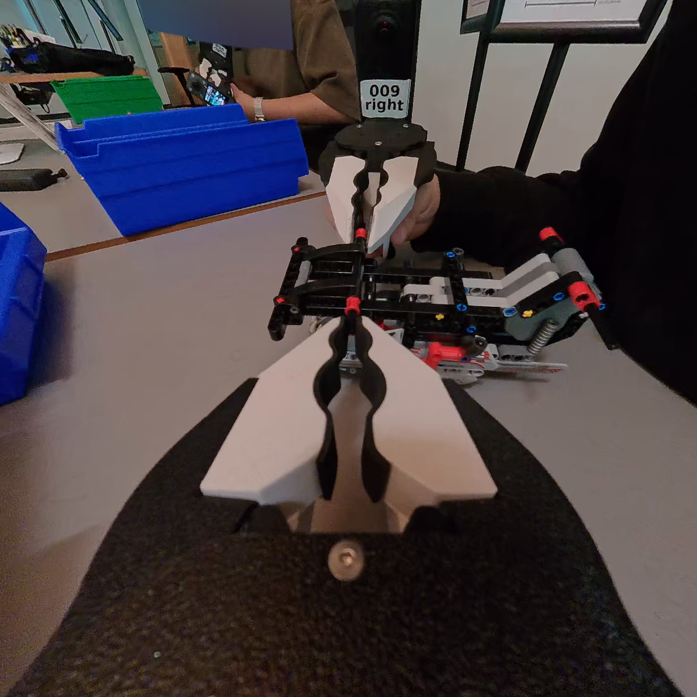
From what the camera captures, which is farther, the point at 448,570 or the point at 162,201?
the point at 162,201

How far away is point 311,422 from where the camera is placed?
80mm

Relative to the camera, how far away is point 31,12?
4.246 meters

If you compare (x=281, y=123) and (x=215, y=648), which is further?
(x=281, y=123)

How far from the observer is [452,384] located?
0.095 metres

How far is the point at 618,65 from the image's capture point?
64.25 inches

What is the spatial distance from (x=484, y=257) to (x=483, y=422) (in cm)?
30.0

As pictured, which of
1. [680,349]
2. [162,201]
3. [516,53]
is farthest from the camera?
[516,53]

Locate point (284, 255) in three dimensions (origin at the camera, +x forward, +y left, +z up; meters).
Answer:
(0.362, 0.076, 0.111)

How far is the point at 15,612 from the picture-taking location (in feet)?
0.445

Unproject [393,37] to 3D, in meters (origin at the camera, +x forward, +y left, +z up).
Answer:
(0.214, -0.031, 0.217)

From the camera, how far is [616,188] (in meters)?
0.269

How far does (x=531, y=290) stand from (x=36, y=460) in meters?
0.310

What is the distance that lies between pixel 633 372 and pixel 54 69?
111.94 inches

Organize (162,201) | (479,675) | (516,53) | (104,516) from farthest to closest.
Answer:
(516,53), (162,201), (104,516), (479,675)

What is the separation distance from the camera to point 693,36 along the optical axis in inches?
7.40

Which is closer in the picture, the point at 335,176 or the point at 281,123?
the point at 335,176

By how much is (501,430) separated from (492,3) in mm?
773

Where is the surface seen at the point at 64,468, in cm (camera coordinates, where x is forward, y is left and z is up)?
(18.2, 17.2, -7.3)

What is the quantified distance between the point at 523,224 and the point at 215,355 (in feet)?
1.040

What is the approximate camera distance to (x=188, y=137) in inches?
14.65

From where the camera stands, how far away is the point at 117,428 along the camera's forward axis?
201 millimetres

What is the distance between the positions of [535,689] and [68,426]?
269 millimetres
